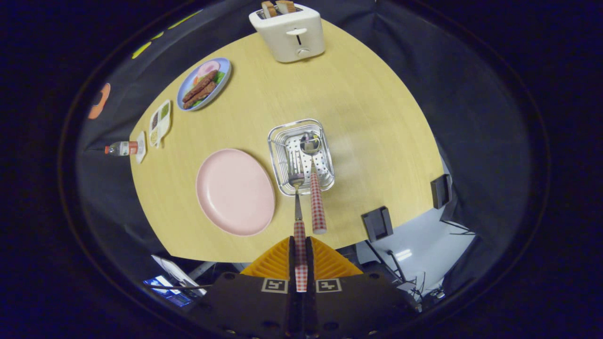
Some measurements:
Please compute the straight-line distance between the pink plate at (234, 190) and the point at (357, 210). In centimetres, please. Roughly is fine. About 27 cm apart.
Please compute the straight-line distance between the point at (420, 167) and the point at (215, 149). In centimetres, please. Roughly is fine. About 49 cm apart.
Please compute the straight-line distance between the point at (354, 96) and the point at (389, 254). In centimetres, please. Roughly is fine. About 147 cm apart.
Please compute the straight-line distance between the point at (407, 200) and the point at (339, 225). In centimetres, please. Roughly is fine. About 17 cm apart.
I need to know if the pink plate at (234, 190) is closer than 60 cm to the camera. yep
